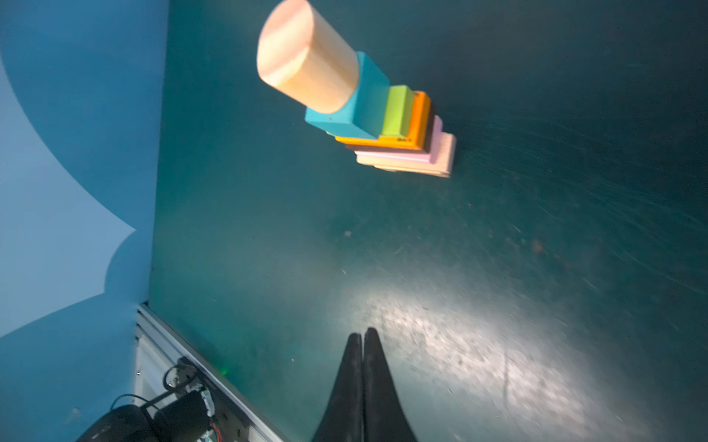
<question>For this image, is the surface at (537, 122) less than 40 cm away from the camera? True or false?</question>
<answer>true</answer>
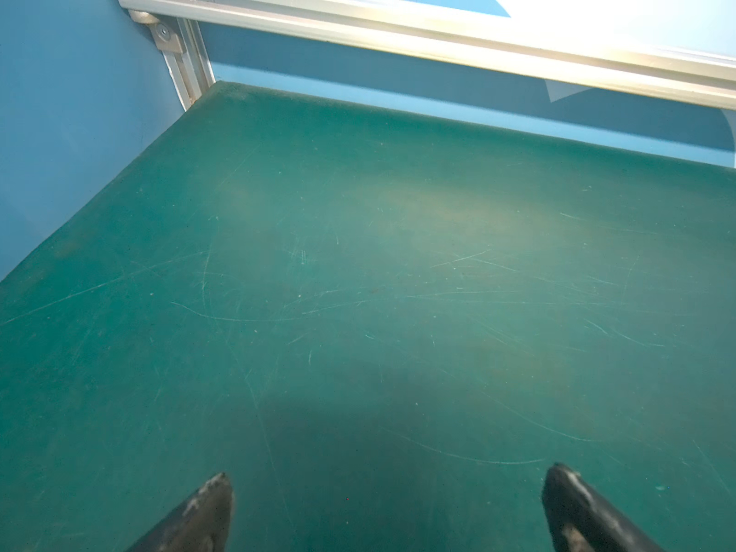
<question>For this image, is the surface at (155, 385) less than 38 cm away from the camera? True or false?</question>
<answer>true</answer>
